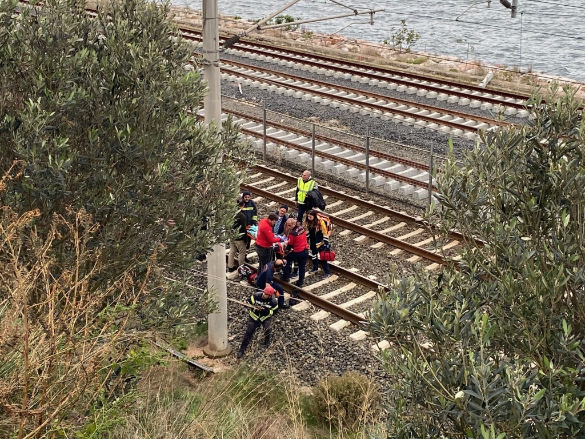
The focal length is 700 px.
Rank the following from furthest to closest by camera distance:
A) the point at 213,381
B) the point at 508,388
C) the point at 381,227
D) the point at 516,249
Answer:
1. the point at 381,227
2. the point at 213,381
3. the point at 516,249
4. the point at 508,388

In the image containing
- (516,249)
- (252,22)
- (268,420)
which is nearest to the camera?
(516,249)

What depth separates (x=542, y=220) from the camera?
4891 millimetres

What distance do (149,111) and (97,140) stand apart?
2.19ft

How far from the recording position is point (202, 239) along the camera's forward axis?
8.26 meters

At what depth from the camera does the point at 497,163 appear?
5.03 metres

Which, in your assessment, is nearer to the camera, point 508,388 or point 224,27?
point 508,388

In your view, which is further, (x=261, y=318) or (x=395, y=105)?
(x=395, y=105)

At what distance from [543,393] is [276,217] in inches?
367

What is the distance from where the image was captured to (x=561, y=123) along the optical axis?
4945 millimetres

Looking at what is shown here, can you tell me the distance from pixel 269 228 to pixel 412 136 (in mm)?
9207

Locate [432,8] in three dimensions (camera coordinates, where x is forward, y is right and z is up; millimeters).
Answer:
(63406, 12728, 19183)

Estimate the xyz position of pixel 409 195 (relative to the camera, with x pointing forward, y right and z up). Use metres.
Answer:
(17.23, 2.89, 0.60)

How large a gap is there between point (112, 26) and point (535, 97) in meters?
4.77

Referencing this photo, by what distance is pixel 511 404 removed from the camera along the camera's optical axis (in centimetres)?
416

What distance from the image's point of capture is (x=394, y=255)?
47.9 feet

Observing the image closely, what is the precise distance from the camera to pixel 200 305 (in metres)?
9.09

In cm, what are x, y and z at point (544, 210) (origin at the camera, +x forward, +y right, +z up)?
(487, 176, 7)

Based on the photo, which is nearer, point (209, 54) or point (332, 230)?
point (209, 54)

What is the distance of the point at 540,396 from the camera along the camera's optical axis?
3.95 m

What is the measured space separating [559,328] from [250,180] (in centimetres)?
1416

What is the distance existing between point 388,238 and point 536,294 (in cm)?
1057

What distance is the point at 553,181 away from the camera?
15.2 ft
